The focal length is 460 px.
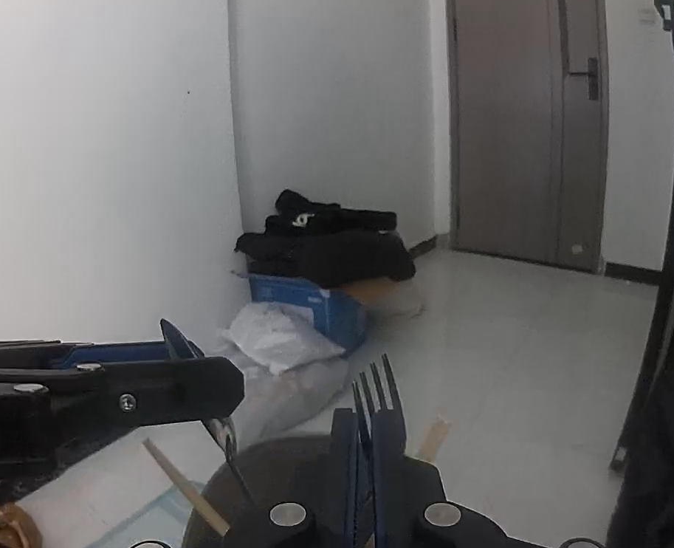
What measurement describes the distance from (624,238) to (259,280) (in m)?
1.768

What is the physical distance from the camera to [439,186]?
2.415 meters

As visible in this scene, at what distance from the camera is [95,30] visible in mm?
844

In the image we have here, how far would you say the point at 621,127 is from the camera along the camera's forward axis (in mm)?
1772

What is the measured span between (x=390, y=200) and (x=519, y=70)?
0.968 metres

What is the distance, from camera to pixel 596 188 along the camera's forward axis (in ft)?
6.381

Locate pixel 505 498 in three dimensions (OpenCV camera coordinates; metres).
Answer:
(0.338, 0.453, 0.790)

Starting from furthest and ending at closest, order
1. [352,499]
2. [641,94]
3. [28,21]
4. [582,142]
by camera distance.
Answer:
[582,142], [641,94], [28,21], [352,499]

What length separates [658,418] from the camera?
26.7 cm

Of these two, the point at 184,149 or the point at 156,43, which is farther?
the point at 184,149

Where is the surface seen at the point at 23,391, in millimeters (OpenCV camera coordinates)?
(-66, 23, 76)

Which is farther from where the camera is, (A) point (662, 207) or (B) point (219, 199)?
(A) point (662, 207)

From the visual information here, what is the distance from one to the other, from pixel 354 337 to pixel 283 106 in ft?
2.592

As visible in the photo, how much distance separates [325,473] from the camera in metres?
0.088

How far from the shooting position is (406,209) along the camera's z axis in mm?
2204

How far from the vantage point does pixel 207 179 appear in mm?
1199

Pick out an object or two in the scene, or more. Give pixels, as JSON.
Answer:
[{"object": "cup", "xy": [279, 457]}, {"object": "black fork", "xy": [375, 383]}]

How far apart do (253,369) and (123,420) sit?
1.045 metres
